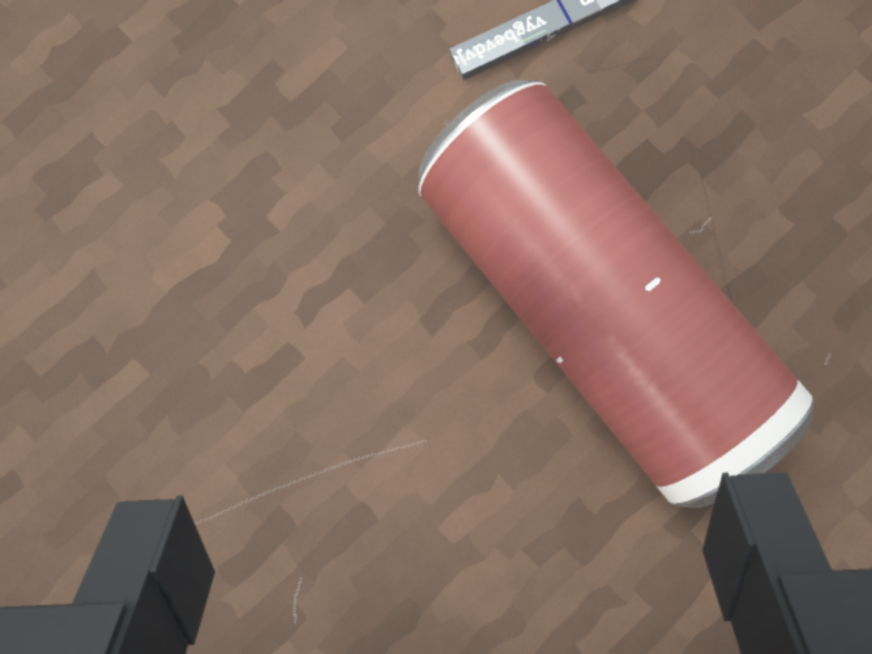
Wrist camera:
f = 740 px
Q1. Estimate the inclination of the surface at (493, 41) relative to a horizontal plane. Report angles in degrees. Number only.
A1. 0

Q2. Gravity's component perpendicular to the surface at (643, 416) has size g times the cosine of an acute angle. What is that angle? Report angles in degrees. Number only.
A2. 48

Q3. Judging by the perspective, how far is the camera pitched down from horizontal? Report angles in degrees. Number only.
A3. 81

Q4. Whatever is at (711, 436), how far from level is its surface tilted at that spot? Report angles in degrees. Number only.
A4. 21

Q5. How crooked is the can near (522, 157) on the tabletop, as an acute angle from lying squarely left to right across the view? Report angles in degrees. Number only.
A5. 52

